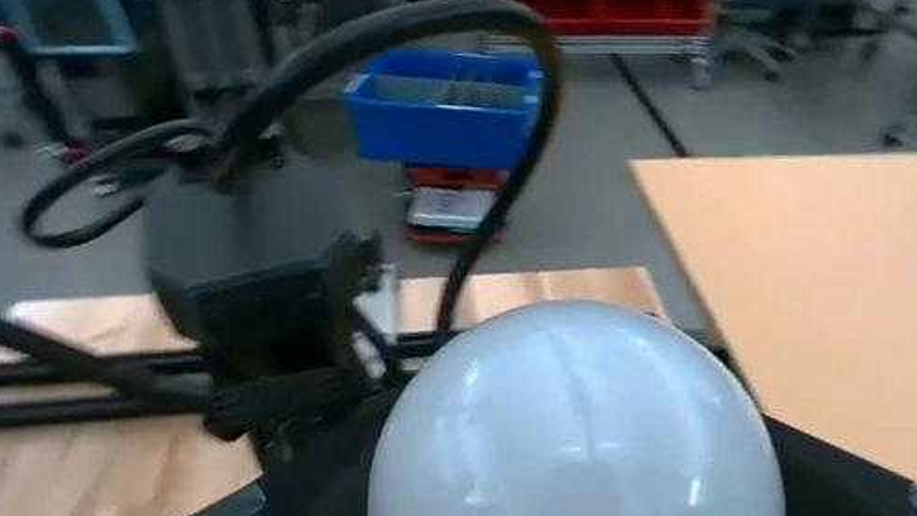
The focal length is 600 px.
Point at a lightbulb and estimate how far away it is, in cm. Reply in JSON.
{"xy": [574, 476], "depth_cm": 7.4}
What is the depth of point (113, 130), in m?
2.251
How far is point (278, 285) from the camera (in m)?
0.172
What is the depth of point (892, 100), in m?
3.186
